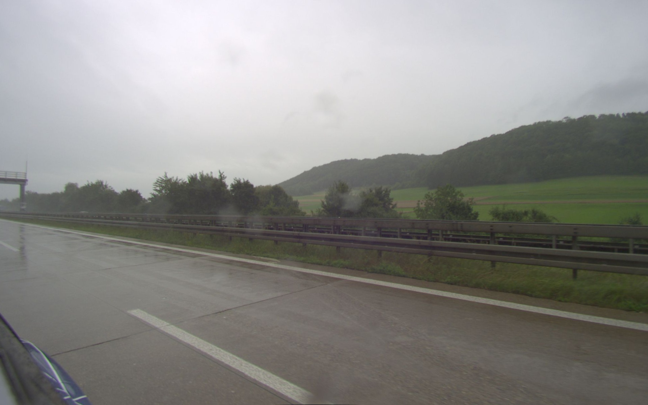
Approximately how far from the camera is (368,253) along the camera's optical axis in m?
8.22

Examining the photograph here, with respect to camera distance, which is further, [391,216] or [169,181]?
[169,181]

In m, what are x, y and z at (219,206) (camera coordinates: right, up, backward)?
(-16.95, -0.87, -57.23)

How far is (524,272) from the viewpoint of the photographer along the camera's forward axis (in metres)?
6.51

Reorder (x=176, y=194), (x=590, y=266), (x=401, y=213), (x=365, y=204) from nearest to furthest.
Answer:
(x=590, y=266) → (x=401, y=213) → (x=365, y=204) → (x=176, y=194)

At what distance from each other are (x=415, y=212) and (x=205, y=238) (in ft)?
171

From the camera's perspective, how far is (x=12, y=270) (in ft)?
29.1

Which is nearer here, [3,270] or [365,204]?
[3,270]

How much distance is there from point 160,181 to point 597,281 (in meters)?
73.1

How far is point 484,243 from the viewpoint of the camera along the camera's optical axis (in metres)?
8.98

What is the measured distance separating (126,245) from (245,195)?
124ft

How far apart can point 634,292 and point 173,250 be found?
13206 mm

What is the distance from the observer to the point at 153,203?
7393 cm

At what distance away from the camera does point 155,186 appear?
67.6 metres

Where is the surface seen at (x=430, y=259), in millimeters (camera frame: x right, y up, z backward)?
(2367, -1210, -7167)

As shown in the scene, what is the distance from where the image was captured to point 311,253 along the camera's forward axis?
987cm

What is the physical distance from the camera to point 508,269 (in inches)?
266

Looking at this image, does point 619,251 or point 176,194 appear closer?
point 619,251

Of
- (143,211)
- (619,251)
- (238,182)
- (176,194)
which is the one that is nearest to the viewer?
(619,251)

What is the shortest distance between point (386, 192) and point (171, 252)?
2441 inches

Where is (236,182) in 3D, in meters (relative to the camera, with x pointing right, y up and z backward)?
(-13.51, 2.97, -54.78)

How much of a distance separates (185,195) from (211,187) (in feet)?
33.0

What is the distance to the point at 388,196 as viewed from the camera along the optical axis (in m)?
69.8
